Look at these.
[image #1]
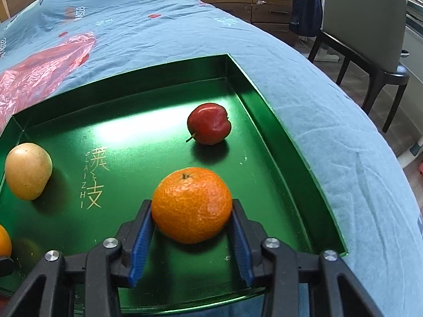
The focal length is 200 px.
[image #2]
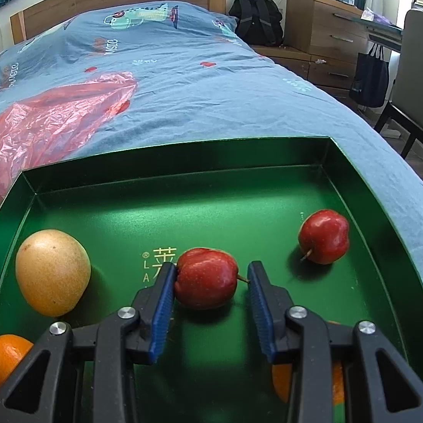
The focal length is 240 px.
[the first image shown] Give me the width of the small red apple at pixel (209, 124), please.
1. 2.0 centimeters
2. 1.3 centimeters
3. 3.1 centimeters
3
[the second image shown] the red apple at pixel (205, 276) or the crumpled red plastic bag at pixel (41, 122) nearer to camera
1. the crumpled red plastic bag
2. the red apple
2
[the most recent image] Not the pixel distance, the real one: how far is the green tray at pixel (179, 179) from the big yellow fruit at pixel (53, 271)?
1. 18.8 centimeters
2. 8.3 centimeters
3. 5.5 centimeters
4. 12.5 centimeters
4
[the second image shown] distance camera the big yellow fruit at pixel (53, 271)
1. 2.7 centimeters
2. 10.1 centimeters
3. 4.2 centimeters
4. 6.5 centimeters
2
